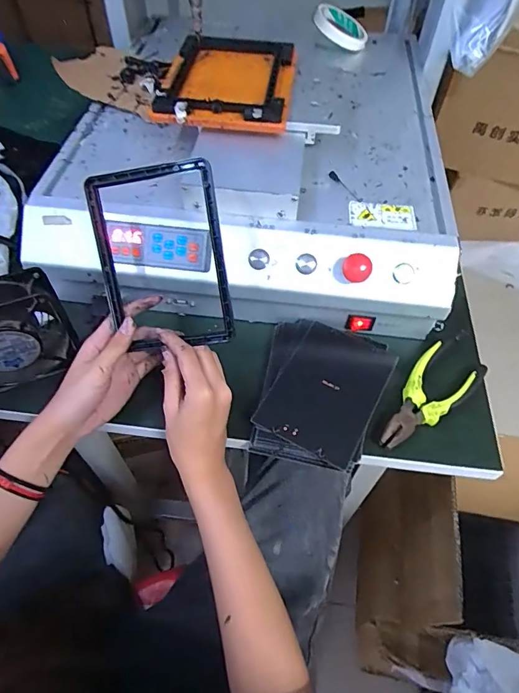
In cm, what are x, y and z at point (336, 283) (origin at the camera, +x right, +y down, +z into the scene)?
(8.0, -6.5, 45.3)

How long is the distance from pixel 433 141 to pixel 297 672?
0.605 meters

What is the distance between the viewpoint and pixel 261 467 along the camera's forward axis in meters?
0.576

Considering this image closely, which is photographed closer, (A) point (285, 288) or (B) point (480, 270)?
(A) point (285, 288)

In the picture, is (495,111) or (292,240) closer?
(292,240)

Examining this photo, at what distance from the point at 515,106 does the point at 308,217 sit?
127.2cm

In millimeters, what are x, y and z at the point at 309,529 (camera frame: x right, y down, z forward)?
(58, 212, 508)

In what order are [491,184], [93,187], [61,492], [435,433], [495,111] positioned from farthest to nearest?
[491,184] > [495,111] > [61,492] > [435,433] > [93,187]

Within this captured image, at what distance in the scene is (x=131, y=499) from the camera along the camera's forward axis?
87.9 cm

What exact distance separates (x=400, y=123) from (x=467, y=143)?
1063 mm

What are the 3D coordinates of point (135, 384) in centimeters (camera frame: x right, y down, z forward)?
(-13.2, 4.0, 46.6)

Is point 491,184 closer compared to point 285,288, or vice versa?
point 285,288

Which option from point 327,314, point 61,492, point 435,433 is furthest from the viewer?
point 61,492

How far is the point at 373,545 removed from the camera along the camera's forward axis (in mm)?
890

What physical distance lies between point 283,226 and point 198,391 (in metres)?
0.195

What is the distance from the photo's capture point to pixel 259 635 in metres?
0.334

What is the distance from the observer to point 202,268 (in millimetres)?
456

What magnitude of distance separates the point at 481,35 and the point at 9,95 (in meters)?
0.872

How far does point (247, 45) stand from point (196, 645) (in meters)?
0.680

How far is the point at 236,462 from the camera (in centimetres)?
58.3

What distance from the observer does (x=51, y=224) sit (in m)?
0.465

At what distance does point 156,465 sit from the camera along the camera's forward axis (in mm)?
1241

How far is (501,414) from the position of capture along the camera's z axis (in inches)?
57.96
